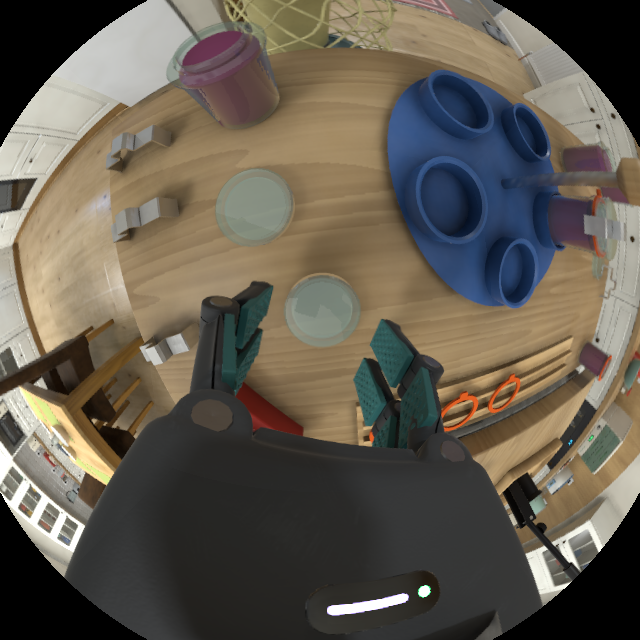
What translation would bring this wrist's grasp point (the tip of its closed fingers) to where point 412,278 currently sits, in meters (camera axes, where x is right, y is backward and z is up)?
(0.077, -0.036, 0.050)

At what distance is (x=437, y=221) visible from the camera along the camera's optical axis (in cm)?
14.0

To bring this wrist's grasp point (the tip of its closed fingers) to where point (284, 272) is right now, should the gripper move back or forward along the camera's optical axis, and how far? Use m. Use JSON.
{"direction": "forward", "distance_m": 0.034}

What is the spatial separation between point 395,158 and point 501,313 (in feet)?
0.610

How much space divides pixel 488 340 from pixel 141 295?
1.191 feet

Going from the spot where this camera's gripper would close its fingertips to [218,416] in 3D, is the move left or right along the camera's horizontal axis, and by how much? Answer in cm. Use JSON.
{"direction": "left", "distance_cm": 1.7}

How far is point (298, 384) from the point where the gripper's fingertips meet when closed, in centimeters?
8.8

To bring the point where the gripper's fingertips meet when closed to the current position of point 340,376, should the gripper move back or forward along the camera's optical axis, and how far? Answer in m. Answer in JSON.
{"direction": "forward", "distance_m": 0.071}

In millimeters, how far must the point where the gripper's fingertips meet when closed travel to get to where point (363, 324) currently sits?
65

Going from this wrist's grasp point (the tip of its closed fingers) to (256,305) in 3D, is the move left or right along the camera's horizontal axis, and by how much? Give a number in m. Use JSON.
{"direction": "left", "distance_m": 0.027}

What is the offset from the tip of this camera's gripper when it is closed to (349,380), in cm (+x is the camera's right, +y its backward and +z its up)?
(3.0, -7.3, -4.1)

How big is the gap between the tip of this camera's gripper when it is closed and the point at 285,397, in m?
0.106

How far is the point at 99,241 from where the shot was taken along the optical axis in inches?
33.34

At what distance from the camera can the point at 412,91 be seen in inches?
3.75

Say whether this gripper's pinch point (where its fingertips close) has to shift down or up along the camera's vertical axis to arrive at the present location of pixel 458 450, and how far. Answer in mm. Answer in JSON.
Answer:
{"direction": "down", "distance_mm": 17}

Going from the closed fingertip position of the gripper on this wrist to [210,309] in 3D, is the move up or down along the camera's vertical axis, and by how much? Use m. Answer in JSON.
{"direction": "up", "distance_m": 0.020}

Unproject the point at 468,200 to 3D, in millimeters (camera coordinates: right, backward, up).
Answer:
(121, -131, 97)

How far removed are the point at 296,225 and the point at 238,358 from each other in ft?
0.334

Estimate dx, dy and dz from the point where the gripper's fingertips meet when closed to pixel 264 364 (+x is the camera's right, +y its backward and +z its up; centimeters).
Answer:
(-4.9, -6.4, -2.4)

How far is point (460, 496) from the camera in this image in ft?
0.088
